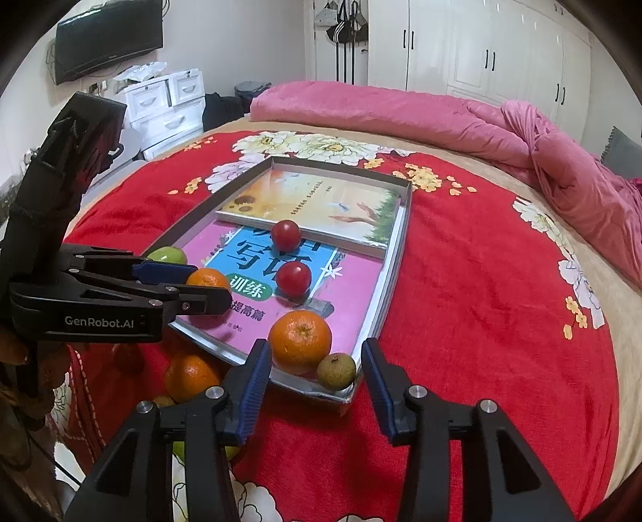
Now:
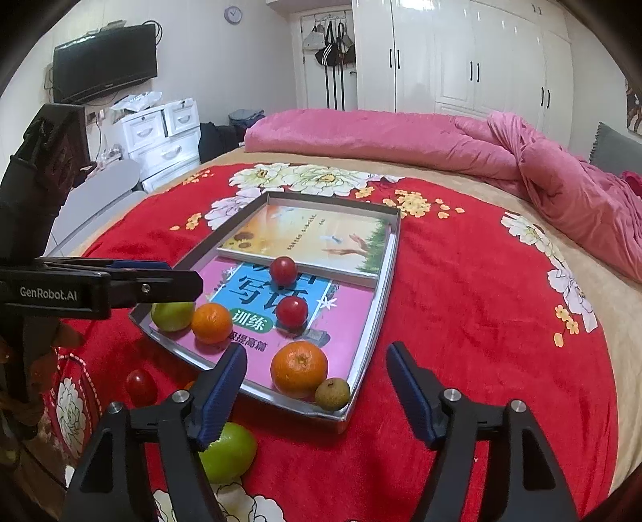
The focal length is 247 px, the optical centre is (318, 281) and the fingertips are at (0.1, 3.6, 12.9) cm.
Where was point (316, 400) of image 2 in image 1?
[318, 377]
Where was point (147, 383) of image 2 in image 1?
[133, 352]
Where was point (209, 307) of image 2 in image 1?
[206, 273]
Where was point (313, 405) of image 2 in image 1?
[314, 383]
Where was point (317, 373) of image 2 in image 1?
[319, 346]
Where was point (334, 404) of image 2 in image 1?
[337, 383]
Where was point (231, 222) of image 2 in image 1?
[232, 186]
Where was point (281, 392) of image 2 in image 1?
[278, 367]
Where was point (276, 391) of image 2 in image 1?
[273, 365]
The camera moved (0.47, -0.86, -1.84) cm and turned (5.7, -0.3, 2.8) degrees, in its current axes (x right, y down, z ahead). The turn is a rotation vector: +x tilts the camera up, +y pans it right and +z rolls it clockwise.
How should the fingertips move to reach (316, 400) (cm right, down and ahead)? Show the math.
Match in image 1: (318, 377)
Lens distortion: small
Without the rotation = (318, 377) rotated by (-5.7, 0.3, -2.8) degrees = (325, 406)
Parallax in x = 325 − 316 = 9 px, too small to triangulate
Estimated depth ≈ 14.9 cm
Right of the camera ≈ -0.1 cm
Down from the camera ≈ 7.8 cm
Offset = (right, down, depth) − fingertips = (-0.1, 7.8, 14.9) − (0.1, 3.6, 12.9) = (-0.2, 4.2, 2.0) cm
If I closed now, would that point be between the fingertips? no
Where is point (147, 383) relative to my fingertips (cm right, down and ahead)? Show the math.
Match in image 1: (133, 352)
Lens distortion: large, but it mostly cancels out here
Without the rotation = (133, 352) rotated by (-5.7, 0.3, -2.8) degrees = (133, 389)
Parallax in x = 133 − 147 = -14 px
Pixels from centre = 133 − 318 = -185 px
Depth = (focal length × move right − pixels from centre × move ahead) / parallax = (247 × 0.47 − (-185) × (-1.84)) / (-14) = (116.09 − 340.4) / (-14) = -224.31 / (-14) = 16.0 cm
Right of the camera ≈ -14.6 cm
Down from the camera ≈ 8.7 cm
Offset = (right, down, depth) − fingertips = (-14.6, 8.7, 16.0) − (0.1, 3.6, 12.9) = (-14.7, 5.1, 3.1) cm
If I closed now, would that point be between the fingertips? no
